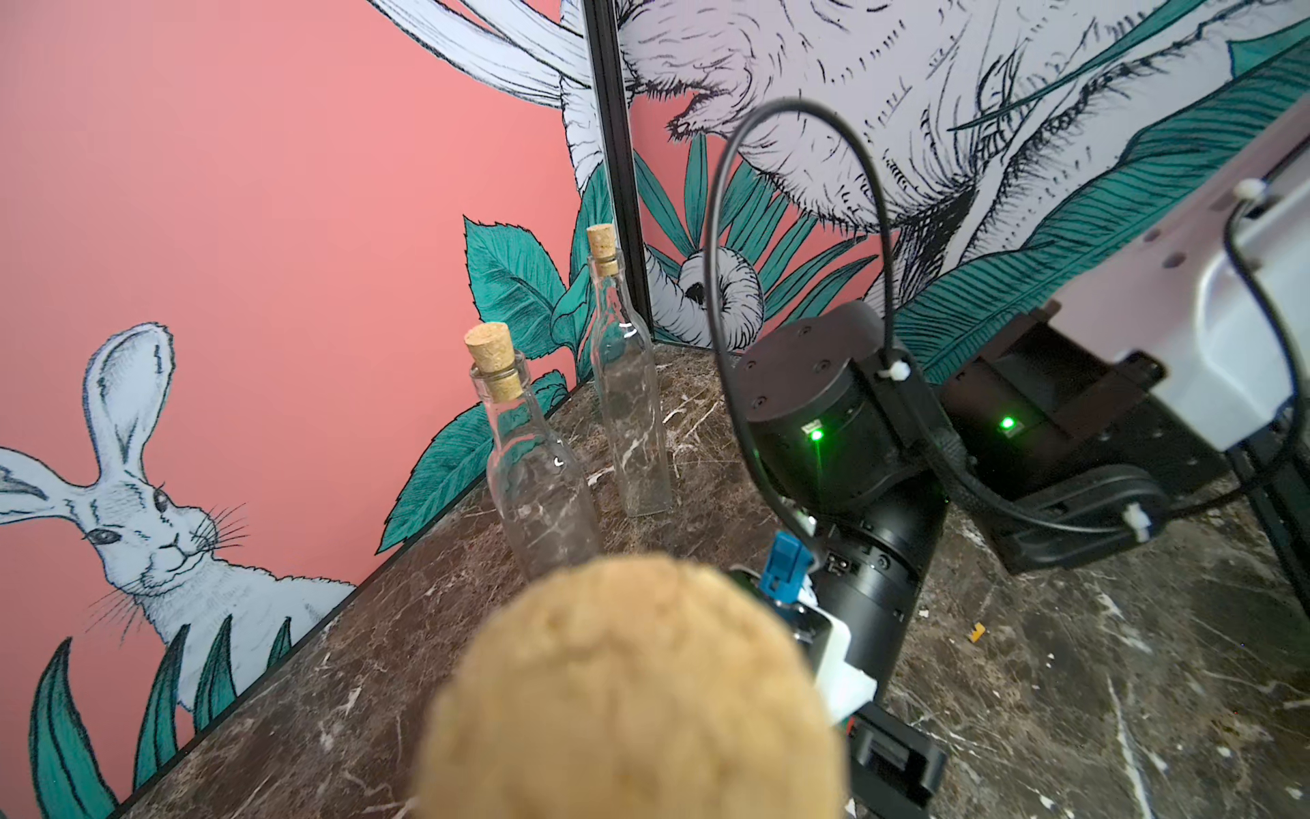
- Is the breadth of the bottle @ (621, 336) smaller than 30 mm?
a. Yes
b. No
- b
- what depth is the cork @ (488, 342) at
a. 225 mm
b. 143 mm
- a
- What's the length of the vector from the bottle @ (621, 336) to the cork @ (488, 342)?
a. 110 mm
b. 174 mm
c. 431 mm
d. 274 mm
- b
